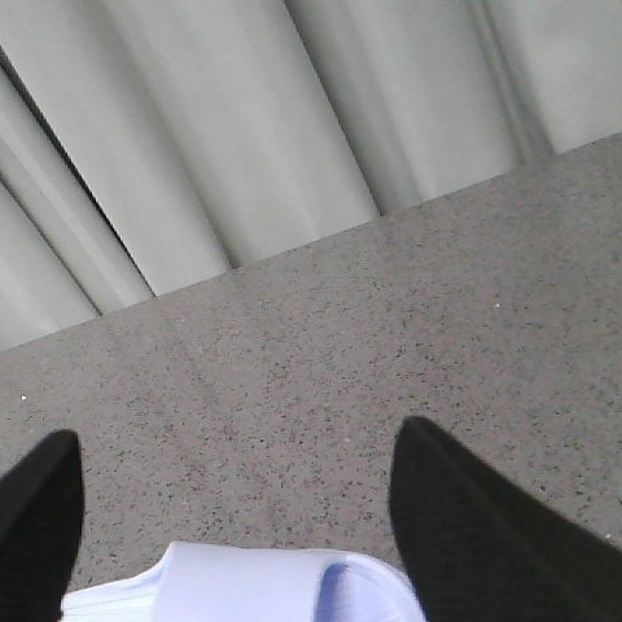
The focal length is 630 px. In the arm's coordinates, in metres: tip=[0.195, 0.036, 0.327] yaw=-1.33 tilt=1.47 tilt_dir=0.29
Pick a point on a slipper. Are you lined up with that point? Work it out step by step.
Slipper: at (200, 582)
Going straight down, the gripper lands: below the image
Error right in the image: about -0.091 m
Error up in the image: about 0.118 m
Image right, in the arm's axes = (cos(yaw), sin(yaw)) = (cos(-1.33), sin(-1.33)) = (0.238, -0.971)
Image up, in the arm's axes = (-sin(yaw), cos(yaw)) = (0.971, 0.238)
Move = error right * image right + error up * image up = -0.091 * (0.238, -0.971) + 0.118 * (0.971, 0.238) = (0.093, 0.116) m
Target = tip + move = (0.195, 0.036) + (0.093, 0.116) = (0.288, 0.152) m
Length of the move = sqrt(0.093^2 + 0.116^2) = 0.149 m
Lined up (within 0.02 m)? 0.149 >= 0.02, so no
